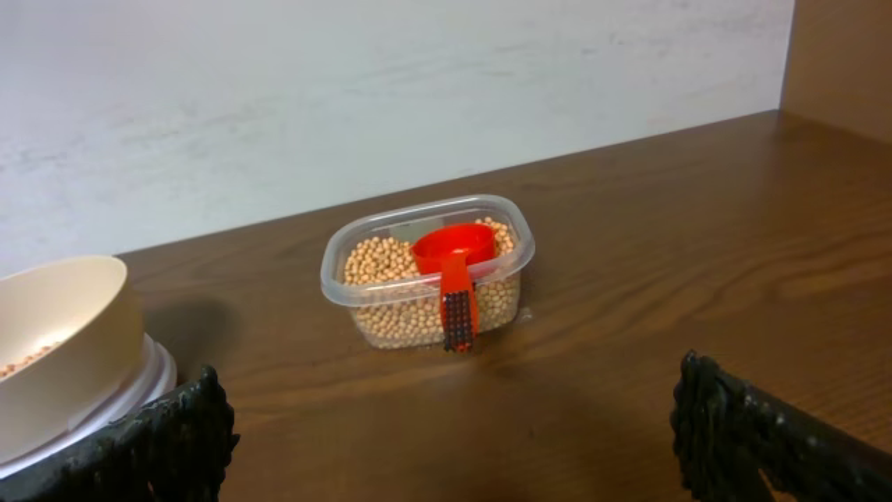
Hey, is the scoop at pixel (471, 243) within 20 cm of your fingertips right now? Answer yes or no.
No.

Side of the bowl at pixel (70, 304) with respect to the end effector: left or right?
Left.

What is the forward (approach-axis) distance from the jaw tips to the bowl at pixel (70, 304)? Measure in centimetres. A rough figure will do.
24 cm.

